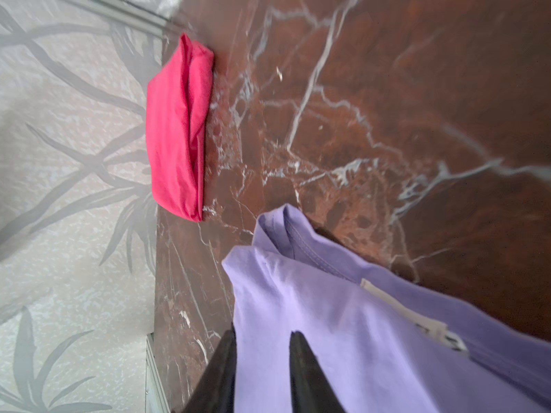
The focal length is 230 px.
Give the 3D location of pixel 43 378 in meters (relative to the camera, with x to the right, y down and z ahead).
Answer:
(-0.541, 0.375, 0.501)

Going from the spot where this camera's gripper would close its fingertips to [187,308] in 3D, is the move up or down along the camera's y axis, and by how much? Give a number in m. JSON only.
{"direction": "down", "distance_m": 0.101}

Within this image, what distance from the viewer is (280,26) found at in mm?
183

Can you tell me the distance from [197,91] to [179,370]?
430mm

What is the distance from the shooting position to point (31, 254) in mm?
449

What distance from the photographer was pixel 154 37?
19.94 inches

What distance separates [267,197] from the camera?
199 millimetres

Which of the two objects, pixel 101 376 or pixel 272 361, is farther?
pixel 101 376

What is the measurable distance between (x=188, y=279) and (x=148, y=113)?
11.50 inches

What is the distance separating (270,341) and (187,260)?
0.785 ft

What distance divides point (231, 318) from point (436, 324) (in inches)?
7.86

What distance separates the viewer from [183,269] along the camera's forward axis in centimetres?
37.7

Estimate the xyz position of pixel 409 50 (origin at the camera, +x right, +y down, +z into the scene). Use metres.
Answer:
(0.062, -0.068, 0.114)

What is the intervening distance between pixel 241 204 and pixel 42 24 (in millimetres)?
527

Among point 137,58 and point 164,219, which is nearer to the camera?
point 164,219

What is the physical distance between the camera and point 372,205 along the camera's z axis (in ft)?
0.421

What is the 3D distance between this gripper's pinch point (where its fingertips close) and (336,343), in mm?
44

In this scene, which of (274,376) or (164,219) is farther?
(164,219)

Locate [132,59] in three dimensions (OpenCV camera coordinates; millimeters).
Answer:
(-314, -302, 490)

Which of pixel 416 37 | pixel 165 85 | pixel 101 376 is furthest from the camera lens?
pixel 101 376

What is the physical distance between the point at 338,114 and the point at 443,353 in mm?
120

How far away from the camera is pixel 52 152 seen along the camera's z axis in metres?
0.439

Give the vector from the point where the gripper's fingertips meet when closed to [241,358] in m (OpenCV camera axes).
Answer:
(-0.020, 0.063, 0.090)

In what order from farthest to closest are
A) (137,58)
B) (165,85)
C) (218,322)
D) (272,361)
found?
(137,58)
(165,85)
(218,322)
(272,361)

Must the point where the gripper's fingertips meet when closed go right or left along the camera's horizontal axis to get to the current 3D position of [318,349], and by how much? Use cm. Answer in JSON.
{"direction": "right", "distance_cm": 2.9}

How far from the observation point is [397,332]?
0.101 metres

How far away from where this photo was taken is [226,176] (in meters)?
0.254
